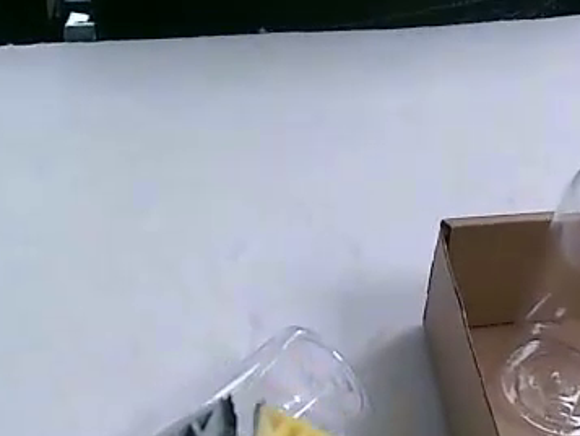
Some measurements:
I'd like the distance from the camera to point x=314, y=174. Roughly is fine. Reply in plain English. The z-distance from the camera to point x=314, y=174 is 35 cm.
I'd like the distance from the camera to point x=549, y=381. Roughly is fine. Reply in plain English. The z-distance from the camera to point x=549, y=381 is 24 cm.
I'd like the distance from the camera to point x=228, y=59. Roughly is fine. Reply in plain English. The z-distance from the camera to point x=228, y=59 is 42 cm.
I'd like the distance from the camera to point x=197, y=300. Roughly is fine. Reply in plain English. The z-distance from the camera to point x=197, y=300 is 29 cm.
